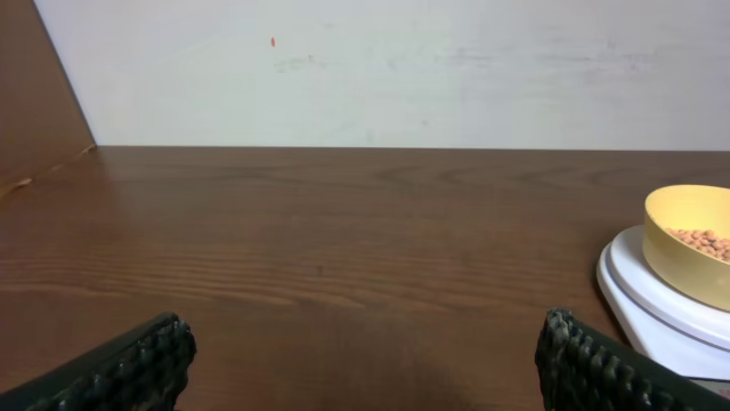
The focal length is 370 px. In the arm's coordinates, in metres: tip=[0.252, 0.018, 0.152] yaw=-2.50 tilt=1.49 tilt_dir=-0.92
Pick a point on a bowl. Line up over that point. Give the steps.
Bowl: pixel (686, 207)
Spot straight below the gripper: below the picture
Gap right in the picture ≈ 0.272 m
Gap up in the picture ≈ 0.207 m
Picture right, in the arm's axes = (cos(yaw), sin(yaw)) = (cos(-2.50), sin(-2.50)) = (-0.801, -0.598)
Picture up, in the arm's axes = (-sin(yaw), cos(yaw)) = (0.598, -0.801)
Move = gap right · picture right + gap up · picture up = 0.272 · (-0.801, -0.598) + 0.207 · (0.598, -0.801) = (-0.094, -0.328) m
Target = tip + move = (0.252, 0.018) + (-0.094, -0.328) = (0.158, -0.310) m
Length of the move = √((-0.094)² + (-0.328)²) = 0.341 m
Lined up to begin with (within 0.02 m)? 0.341 ≥ 0.02, so no
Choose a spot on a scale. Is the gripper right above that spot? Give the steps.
Scale: pixel (675, 327)
Spot straight below the gripper: below the picture
Gap right in the picture ≈ 0.216 m
Gap up in the picture ≈ 0.115 m
Picture right, in the arm's axes = (cos(yaw), sin(yaw)) = (cos(-2.50), sin(-2.50)) = (-0.801, -0.598)
Picture up, in the arm's axes = (-sin(yaw), cos(yaw)) = (0.598, -0.801)
Move = gap right · picture right + gap up · picture up = 0.216 · (-0.801, -0.598) + 0.115 · (0.598, -0.801) = (-0.104, -0.221) m
Target = tip + move = (0.252, 0.018) + (-0.104, -0.221) = (0.148, -0.203) m
Length of the move = √((-0.104)² + (-0.221)²) = 0.244 m
Lined up (within 0.02 m)? 0.244 ≥ 0.02, so no
